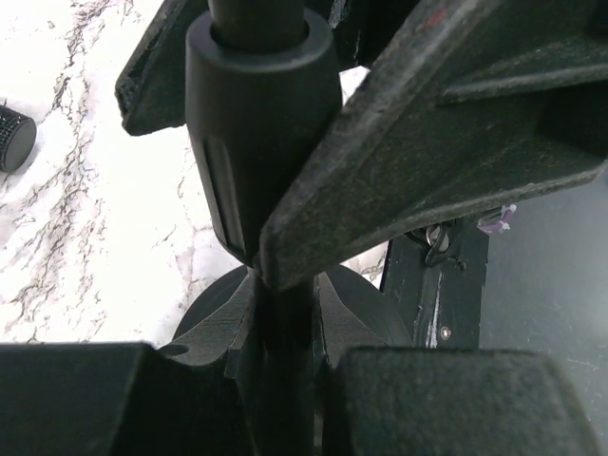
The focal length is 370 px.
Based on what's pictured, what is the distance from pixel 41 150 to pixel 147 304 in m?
0.13

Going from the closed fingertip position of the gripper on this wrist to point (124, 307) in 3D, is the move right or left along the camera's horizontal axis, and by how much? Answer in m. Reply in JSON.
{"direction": "left", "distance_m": 0.118}

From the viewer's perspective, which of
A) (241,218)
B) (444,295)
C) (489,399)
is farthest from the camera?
(444,295)

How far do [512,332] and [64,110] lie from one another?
472 millimetres

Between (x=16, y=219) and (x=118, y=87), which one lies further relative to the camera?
(x=16, y=219)

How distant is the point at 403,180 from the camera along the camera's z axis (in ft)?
0.21

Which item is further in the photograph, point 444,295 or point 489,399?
point 444,295

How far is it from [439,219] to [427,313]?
1.026 ft

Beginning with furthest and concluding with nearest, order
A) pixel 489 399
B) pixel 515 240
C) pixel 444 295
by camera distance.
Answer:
pixel 515 240
pixel 444 295
pixel 489 399

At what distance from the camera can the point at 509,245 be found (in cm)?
44.9

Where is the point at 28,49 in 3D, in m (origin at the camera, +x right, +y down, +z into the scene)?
(-0.210, -0.138, 0.277)

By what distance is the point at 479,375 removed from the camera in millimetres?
32

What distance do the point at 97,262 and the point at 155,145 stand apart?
0.337 ft

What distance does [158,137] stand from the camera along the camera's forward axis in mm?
300

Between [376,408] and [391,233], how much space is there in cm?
4.5

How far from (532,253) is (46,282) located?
0.51 meters

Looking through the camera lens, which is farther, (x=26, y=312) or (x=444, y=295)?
(x=444, y=295)

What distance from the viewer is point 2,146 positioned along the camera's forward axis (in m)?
0.22

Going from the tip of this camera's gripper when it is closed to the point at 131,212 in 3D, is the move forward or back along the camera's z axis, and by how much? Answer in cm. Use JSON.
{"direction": "forward", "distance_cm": 12.5}

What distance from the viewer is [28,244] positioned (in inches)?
9.42

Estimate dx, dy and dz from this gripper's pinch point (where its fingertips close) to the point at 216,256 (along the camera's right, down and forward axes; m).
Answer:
(-0.064, -0.001, 0.142)

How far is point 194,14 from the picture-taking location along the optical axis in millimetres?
78

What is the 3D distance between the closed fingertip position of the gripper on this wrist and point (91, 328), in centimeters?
16.7

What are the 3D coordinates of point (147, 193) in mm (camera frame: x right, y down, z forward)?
(-122, -30, 283)

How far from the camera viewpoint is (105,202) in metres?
0.27

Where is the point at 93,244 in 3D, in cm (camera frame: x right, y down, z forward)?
(-14.8, 0.8, 25.6)

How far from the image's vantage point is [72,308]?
239 mm
